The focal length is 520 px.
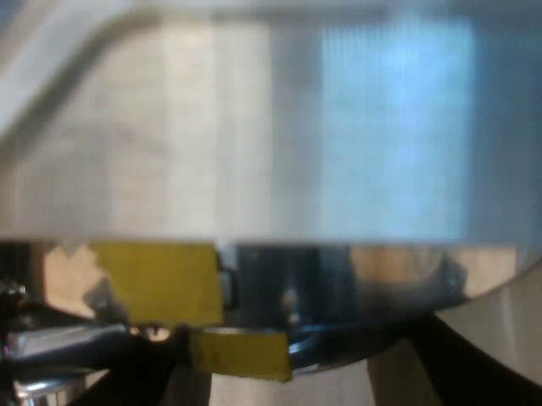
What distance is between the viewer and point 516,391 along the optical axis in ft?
0.219

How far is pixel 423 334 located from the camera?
0.274 feet

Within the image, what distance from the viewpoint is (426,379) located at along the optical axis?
75 millimetres

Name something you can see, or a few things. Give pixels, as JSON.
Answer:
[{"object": "machine", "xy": [271, 127]}]
